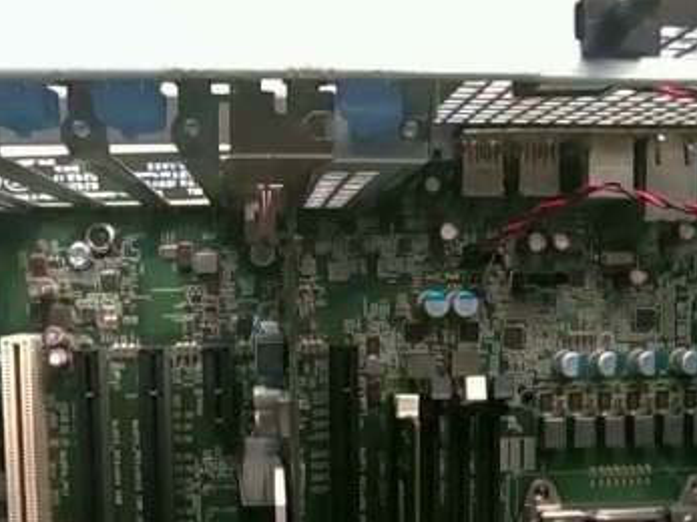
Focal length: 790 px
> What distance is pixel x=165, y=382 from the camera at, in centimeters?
24.8 centimeters.
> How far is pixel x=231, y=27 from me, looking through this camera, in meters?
0.109 meters.
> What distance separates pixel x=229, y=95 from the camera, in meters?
0.147 meters.
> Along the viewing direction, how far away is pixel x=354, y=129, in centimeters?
14.8 centimeters.
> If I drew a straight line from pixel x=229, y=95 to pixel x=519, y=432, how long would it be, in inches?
6.6 inches.
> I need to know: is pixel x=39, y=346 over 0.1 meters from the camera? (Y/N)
Y.
